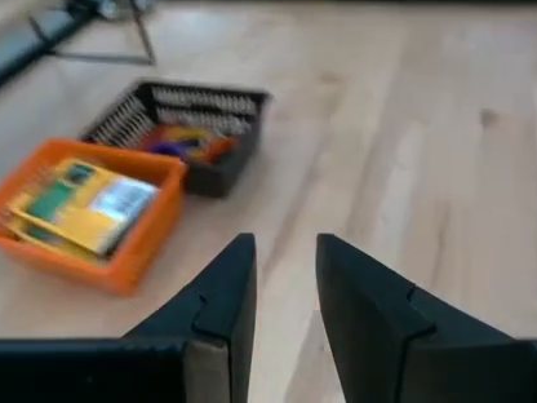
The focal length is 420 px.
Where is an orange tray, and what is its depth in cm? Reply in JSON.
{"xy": [116, 275], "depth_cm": 29.0}
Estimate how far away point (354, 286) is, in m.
0.076
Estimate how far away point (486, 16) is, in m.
0.542
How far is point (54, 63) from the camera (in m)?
0.639
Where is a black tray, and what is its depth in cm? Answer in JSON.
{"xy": [225, 110], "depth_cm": 42.1}
